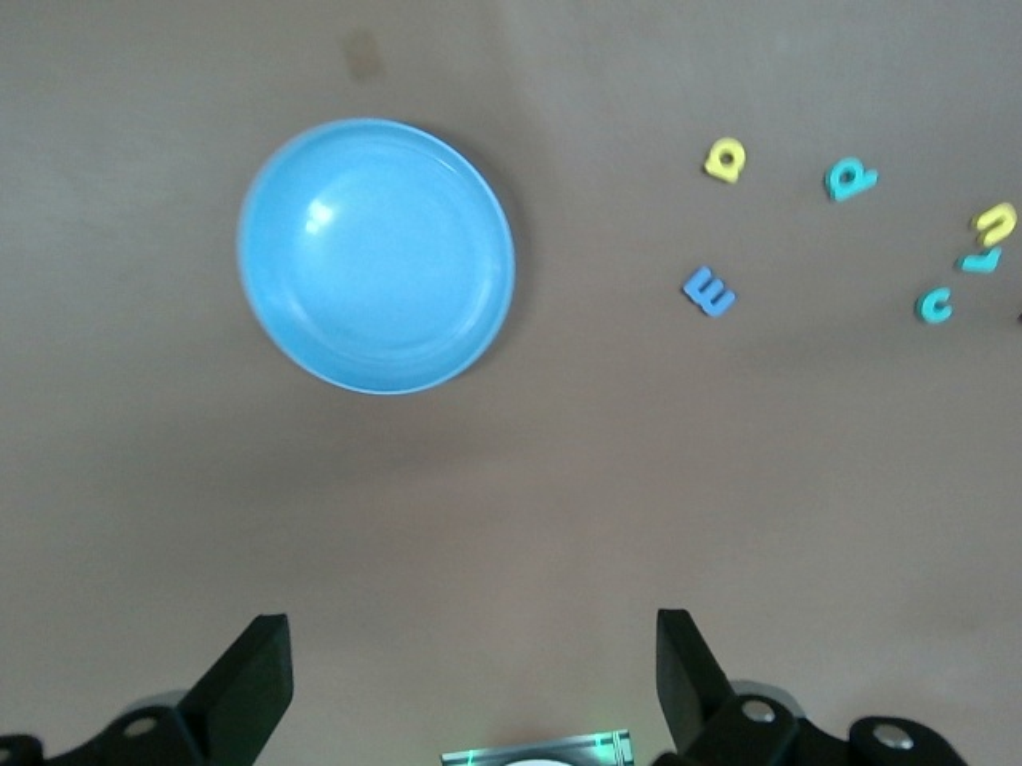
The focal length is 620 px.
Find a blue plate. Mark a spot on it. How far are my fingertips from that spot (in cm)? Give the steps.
Where the fingertips would meet: pixel (477, 623), depth ≈ 16.4 cm
Blue plate: pixel (377, 251), depth ≈ 46.6 cm
Forward = object depth - fingertip depth = 46.6 - 16.4 = 30.2 cm
Right of the fingertips ≈ -9.4 cm
Down from the fingertips ≈ -16.7 cm
Distance = √(forward² + right² + down²) = √(30.2² + (-9.4)² + (-16.7)²) = 35.8 cm
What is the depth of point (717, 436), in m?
0.516
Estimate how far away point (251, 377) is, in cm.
50.2
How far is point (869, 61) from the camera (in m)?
0.425
